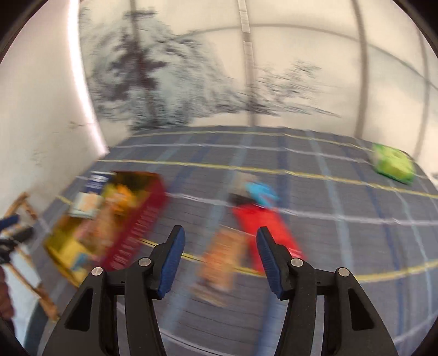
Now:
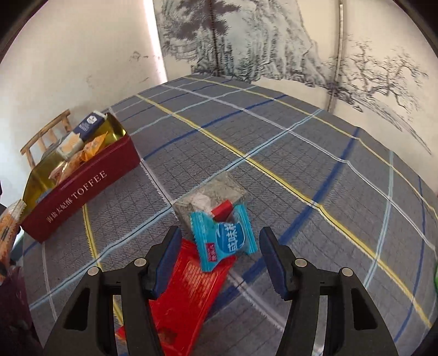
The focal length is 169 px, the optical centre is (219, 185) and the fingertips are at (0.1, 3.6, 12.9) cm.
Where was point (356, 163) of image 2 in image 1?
[292, 147]
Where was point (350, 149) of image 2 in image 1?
[285, 142]
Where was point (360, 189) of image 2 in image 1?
[301, 159]
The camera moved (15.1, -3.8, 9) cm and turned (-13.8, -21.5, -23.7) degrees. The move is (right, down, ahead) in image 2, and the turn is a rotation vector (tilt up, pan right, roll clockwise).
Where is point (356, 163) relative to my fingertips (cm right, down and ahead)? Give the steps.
Match in image 1: (292, 147)
Lens distortion: too large to triangulate
Depth: about 19.7 cm
Right of the camera: about 21.2 cm
Down from the camera: about -3.4 cm
From the fingertips = (right, down, depth) - fingertips = (21.2, -3.4, 19.7) - (0.1, 3.6, 12.9) = (21.1, -7.0, 6.8) cm
Would closing now pinch that exact spot? no
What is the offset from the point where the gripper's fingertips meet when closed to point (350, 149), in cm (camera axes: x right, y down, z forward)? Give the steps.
Match in image 1: (285, 142)
Lens distortion: too large to triangulate
Depth: about 22.0 cm
Right of the camera: about 22.4 cm
Down from the camera: about -6.2 cm
From the fingertips = (right, down, depth) - fingertips = (22.4, -6.2, 22.0) - (0.1, 3.6, 12.9) = (22.3, -9.8, 9.1) cm
Would closing now pinch that exact spot? no
